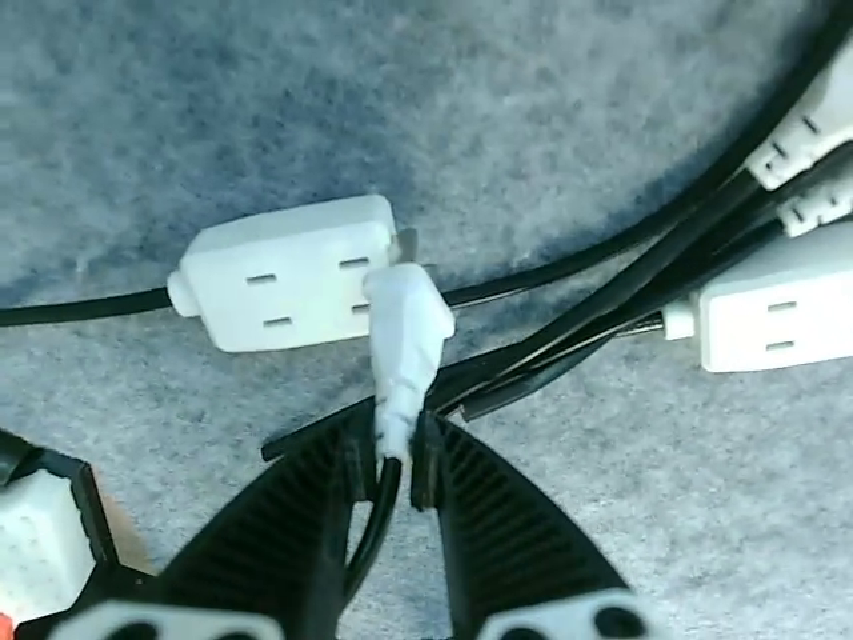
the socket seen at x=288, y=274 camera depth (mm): 142
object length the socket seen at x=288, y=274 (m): 0.06
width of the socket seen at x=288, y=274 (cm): 3
